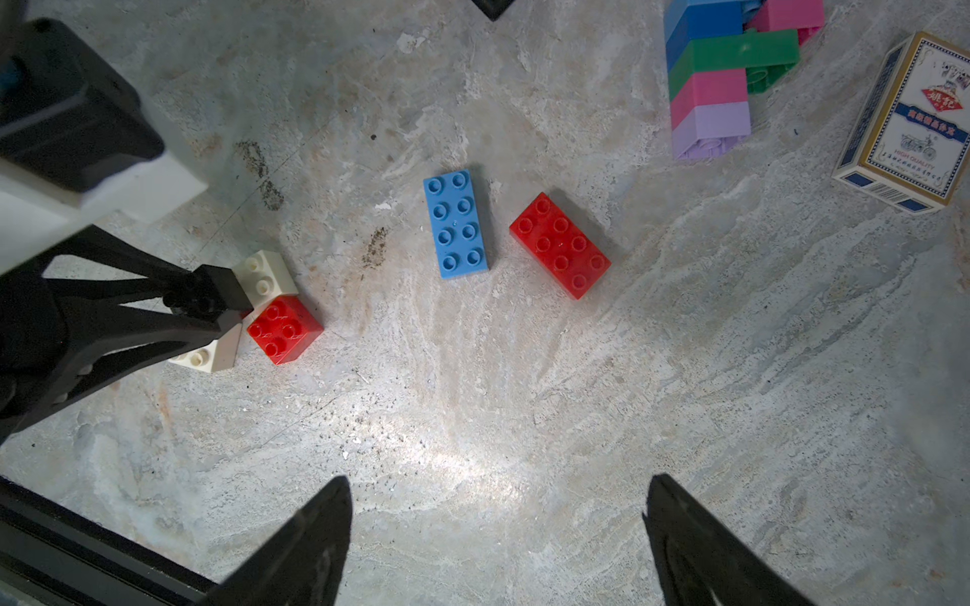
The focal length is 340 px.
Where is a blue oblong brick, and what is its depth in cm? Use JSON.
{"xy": [456, 225], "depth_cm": 22.3}
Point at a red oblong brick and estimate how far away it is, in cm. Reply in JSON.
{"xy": [561, 246], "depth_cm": 21.8}
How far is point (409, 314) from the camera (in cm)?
24.2
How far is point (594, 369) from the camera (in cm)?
23.4
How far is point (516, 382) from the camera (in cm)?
23.7
